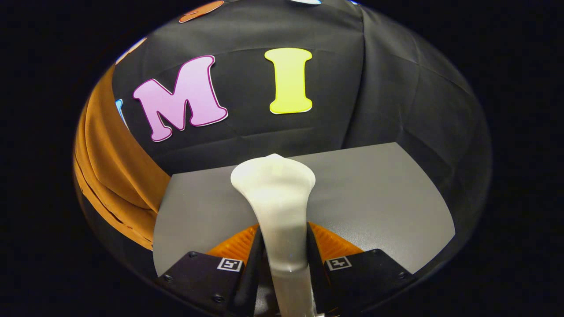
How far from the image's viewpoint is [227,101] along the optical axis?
446mm

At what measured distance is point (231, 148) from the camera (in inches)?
23.64

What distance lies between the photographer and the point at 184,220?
0.538 ft

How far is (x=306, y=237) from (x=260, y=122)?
0.525m

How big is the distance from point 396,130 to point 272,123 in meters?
0.556

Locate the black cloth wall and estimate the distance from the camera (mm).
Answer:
[387, 88], 411 mm

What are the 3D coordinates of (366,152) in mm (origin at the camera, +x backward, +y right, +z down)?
(-251, 159, -28)

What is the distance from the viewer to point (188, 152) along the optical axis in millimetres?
535

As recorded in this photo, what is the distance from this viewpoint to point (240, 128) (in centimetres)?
54.4

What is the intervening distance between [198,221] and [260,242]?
0.390ft

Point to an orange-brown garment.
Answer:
(112,176)

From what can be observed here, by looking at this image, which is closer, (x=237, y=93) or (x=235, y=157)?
(x=237, y=93)

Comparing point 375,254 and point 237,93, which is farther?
point 237,93

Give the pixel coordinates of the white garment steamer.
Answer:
(277, 198)

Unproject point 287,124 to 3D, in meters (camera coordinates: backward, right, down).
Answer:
(-0.591, 0.009, -0.196)

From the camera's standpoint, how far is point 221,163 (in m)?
0.642

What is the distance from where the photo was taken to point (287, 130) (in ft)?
2.005

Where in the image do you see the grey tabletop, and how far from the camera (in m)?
[374, 198], 0.173 m

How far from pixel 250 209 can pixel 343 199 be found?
127mm

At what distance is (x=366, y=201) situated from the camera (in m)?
0.171

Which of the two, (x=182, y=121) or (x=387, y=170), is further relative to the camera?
(x=182, y=121)
